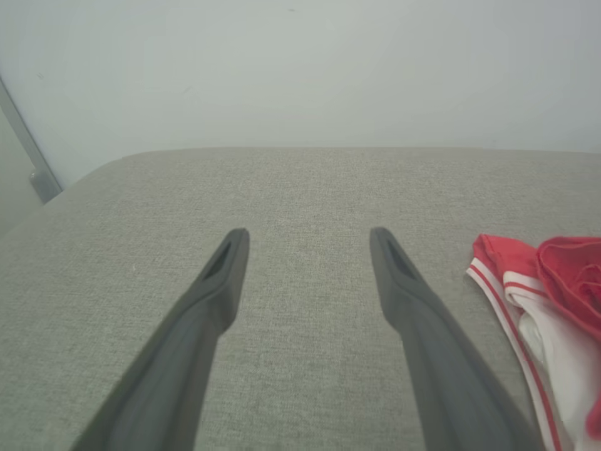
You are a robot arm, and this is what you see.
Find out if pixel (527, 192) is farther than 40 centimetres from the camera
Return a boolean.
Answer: False
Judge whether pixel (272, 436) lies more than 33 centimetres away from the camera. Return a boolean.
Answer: False
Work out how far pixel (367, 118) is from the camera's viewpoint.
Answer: The camera is separated from pixel (367, 118) by 55.4 centimetres.
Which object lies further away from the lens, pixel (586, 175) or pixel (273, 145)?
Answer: Between pixel (586, 175) and pixel (273, 145), the more distant from the lens is pixel (273, 145).
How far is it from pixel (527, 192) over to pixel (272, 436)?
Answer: Straight-line distance, pixel (527, 192) to pixel (272, 436): 31.0 centimetres.
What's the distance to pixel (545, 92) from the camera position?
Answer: The distance from the camera to pixel (545, 92) comes out to 47.7 centimetres.
